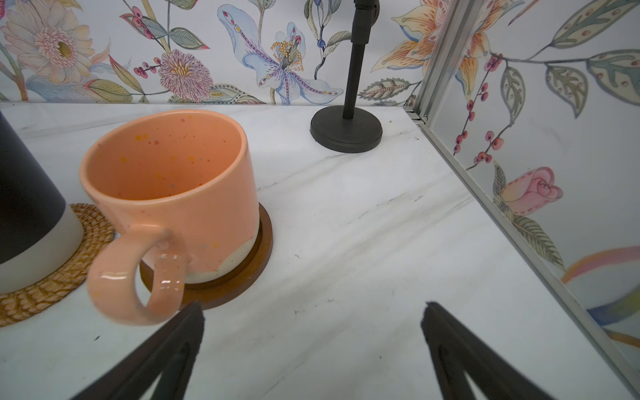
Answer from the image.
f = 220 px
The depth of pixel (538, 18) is 10.7 in.
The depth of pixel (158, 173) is 6.9 in.
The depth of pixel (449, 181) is 11.4 in.
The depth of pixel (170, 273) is 5.0 in.
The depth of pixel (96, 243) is 7.8 in.
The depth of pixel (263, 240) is 7.9 in.
